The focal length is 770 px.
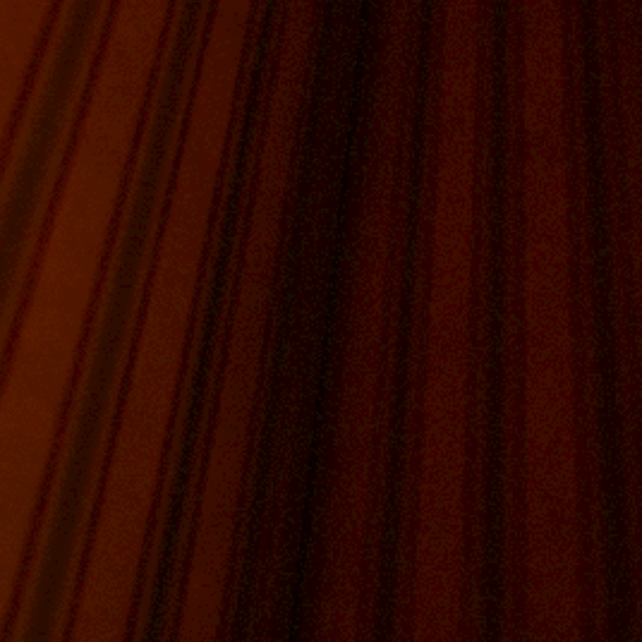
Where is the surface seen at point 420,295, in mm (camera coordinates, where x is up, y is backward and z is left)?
(40, -1277, -168)

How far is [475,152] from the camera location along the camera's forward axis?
1.35 meters

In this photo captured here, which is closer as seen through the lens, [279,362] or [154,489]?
[154,489]

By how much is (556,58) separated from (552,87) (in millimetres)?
62

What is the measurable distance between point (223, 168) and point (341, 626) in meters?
0.71

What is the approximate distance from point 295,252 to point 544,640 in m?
0.73

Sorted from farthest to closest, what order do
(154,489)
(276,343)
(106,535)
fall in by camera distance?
1. (276,343)
2. (154,489)
3. (106,535)

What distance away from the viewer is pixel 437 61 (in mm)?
1511

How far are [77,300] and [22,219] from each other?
110 mm

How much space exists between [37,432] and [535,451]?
0.64 m

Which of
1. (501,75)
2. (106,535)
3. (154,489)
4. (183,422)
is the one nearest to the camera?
(106,535)

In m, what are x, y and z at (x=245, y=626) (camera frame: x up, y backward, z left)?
(-0.43, -1.06, 0.10)

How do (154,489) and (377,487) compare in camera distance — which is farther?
(377,487)

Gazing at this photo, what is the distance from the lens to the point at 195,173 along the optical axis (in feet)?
3.75

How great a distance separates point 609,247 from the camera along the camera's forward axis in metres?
1.12

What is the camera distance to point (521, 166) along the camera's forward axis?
1278 millimetres

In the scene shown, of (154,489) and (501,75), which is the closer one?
(154,489)

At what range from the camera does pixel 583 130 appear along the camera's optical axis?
4.06 ft

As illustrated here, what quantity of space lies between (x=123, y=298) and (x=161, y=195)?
0.18 metres

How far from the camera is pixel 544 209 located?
121cm

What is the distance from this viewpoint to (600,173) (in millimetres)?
1183

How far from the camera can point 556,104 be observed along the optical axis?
4.24ft

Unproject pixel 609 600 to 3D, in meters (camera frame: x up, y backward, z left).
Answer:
(-0.34, -0.90, -0.35)
